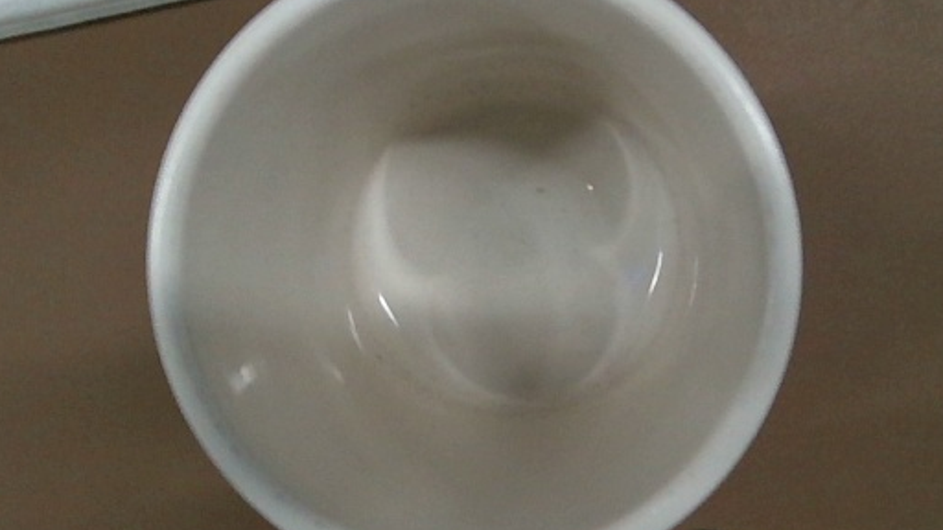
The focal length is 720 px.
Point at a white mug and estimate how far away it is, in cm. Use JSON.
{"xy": [474, 230], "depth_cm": 17.9}
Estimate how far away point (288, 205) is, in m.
0.144
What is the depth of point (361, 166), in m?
0.169
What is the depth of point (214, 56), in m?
0.211
